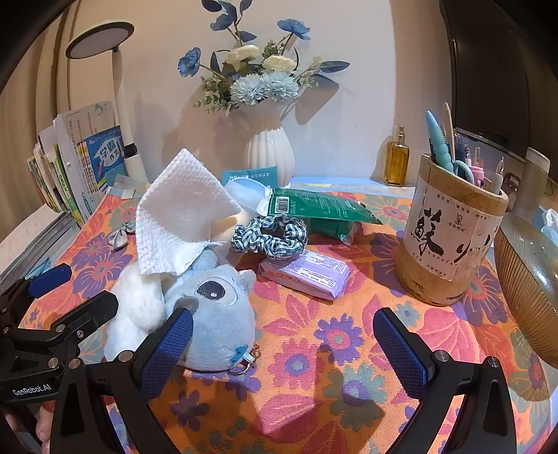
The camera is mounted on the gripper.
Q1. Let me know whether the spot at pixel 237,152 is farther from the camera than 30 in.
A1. no

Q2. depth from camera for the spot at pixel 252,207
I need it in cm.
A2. 25.3

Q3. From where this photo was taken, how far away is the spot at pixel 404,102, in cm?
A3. 32.7

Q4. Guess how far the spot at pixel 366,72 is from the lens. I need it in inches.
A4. 12.0

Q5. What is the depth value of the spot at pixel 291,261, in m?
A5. 0.205

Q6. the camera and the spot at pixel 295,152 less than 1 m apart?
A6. yes

